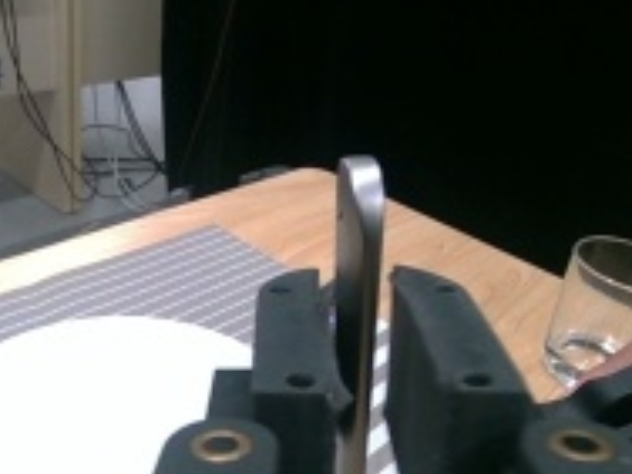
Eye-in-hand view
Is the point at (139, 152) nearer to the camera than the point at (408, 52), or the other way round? The point at (408, 52).
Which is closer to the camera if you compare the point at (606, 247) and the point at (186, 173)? The point at (606, 247).
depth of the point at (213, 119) 1.60 metres.
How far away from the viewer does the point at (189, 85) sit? 1.55 metres.
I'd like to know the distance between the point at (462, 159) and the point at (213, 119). 0.54 metres.
